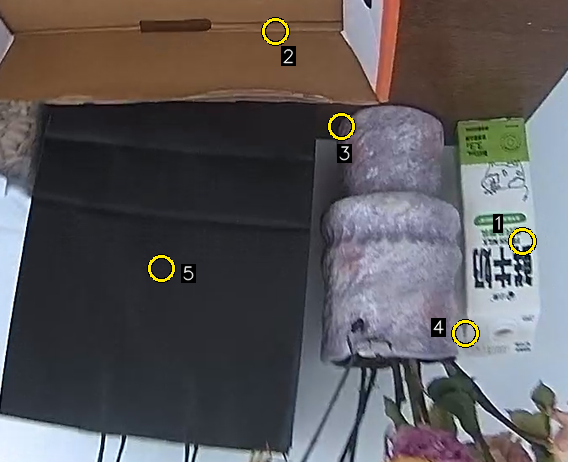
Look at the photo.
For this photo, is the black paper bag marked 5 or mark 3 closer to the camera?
The black paper bag marked 5

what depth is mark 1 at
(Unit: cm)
~57.6 cm

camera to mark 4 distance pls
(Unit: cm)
~58.0 cm

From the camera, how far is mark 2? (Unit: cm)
~47.0 cm

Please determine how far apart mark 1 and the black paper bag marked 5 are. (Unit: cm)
~33.6 cm

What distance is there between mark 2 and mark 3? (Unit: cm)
~17.8 cm

